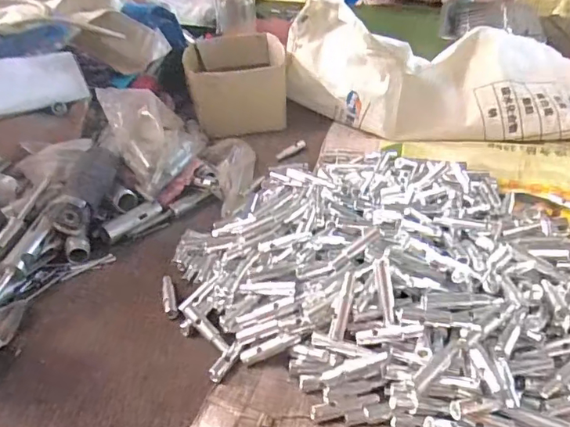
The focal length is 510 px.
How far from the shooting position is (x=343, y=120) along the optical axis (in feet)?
2.485

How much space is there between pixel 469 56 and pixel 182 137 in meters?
0.412

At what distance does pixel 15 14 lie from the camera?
657 mm

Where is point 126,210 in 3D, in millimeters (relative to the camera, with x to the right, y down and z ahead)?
(-179, -3, 581)

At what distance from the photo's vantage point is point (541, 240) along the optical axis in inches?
18.09

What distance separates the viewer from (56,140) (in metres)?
0.651

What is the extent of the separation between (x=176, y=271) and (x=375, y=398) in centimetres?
23.4

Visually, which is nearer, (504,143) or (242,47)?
(504,143)

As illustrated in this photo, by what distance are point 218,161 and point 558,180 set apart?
1.380 feet

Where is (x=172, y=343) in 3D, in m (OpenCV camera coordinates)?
(-0.096, 0.112, 0.440)

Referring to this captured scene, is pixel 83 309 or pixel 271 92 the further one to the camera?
pixel 271 92

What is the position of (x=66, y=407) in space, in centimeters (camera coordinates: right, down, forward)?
(-16.5, 14.7, 38.8)

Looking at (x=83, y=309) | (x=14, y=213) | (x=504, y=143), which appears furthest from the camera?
(x=504, y=143)

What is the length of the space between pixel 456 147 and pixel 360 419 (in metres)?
0.435

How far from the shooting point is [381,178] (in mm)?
579

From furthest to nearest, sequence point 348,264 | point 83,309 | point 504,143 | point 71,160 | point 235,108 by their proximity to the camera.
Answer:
point 235,108 > point 504,143 > point 71,160 > point 83,309 > point 348,264

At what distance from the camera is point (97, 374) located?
414 millimetres

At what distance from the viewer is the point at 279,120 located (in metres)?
0.779

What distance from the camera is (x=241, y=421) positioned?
37.4 centimetres

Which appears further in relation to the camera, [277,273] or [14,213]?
[14,213]

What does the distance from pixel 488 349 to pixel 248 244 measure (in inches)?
8.86

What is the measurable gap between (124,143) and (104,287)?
0.198 meters

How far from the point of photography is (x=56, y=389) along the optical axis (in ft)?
1.315
